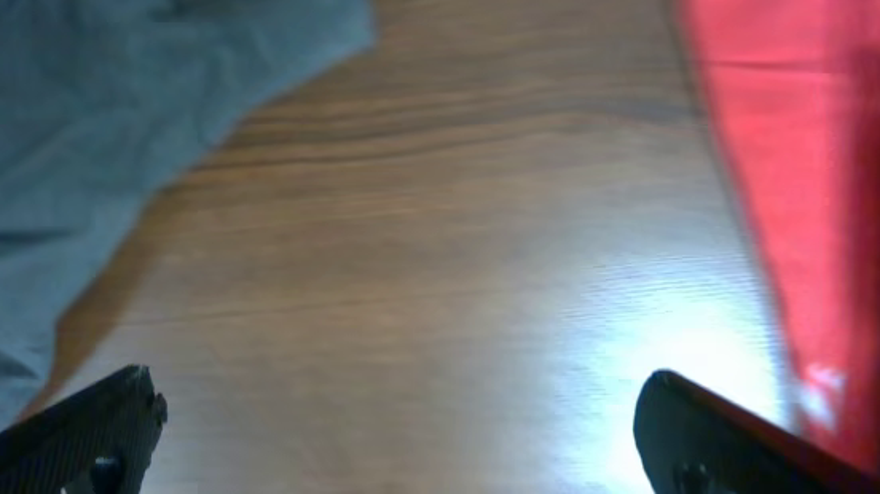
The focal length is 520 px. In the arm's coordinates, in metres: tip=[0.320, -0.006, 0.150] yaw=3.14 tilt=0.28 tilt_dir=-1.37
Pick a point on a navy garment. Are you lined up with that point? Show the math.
Navy garment: pixel (99, 34)
Where the gripper would land: (418, 226)
Error right in the picture ≈ -0.155 m
Error up in the picture ≈ 0.093 m
Picture right, in the arm's axes = (cos(yaw), sin(yaw)) = (cos(3.14), sin(3.14)) = (-1.000, 0.002)
Picture up, in the arm's axes = (-sin(yaw), cos(yaw)) = (-0.002, -1.000)
Move = error right · picture right + error up · picture up = -0.155 · (-1.000, 0.002) + 0.093 · (-0.002, -1.000) = (0.155, -0.093) m
Target = tip + move = (0.320, -0.006) + (0.155, -0.093) = (0.475, -0.099) m
Length of the move = √(0.155² + (-0.093)²) = 0.181 m
Lined up (within 0.02 m)? 0.181 ≥ 0.02, so no
